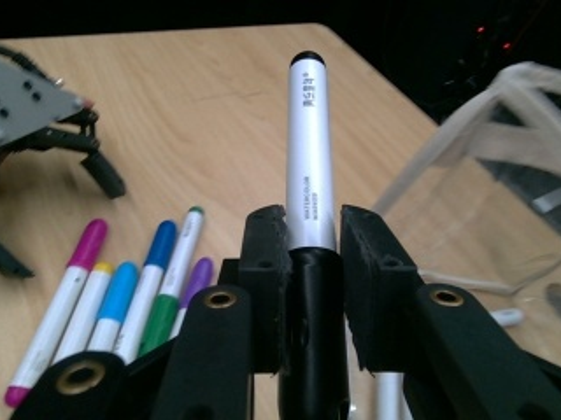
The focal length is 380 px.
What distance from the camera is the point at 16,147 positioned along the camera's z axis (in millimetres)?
265

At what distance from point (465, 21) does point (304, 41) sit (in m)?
1.19

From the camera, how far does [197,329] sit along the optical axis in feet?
0.20

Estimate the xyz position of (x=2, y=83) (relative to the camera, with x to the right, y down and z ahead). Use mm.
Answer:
(-156, -71, 212)

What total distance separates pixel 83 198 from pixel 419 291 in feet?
1.04

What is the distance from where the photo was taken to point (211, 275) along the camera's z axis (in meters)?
0.29

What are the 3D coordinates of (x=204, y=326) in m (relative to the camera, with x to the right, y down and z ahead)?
(-0.012, 0.019, 0.062)

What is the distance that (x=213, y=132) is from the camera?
1.360 feet

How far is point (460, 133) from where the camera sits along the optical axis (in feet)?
0.66

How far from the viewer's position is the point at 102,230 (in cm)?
29.1

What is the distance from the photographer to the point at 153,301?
10.60 inches

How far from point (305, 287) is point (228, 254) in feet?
0.77

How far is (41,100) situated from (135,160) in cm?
14.0

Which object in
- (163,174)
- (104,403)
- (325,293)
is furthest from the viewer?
(163,174)

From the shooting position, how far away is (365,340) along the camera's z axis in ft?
0.26

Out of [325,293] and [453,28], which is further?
[453,28]

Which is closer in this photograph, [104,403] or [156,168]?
[104,403]
